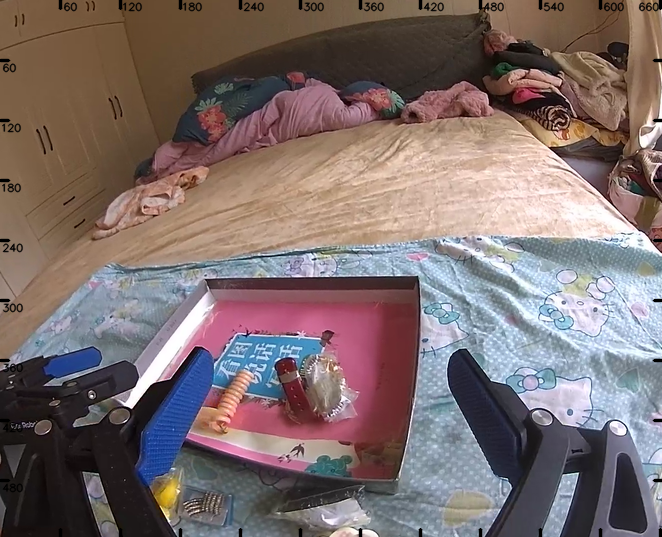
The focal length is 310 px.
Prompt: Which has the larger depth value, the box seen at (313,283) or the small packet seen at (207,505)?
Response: the box

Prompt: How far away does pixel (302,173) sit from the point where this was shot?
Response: 89.6 centimeters

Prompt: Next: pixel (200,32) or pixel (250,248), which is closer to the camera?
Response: pixel (250,248)

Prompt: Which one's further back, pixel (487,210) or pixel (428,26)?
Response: pixel (428,26)

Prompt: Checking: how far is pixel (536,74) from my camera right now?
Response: 101.2 centimeters

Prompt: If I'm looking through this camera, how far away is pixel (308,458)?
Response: 22.0 centimeters

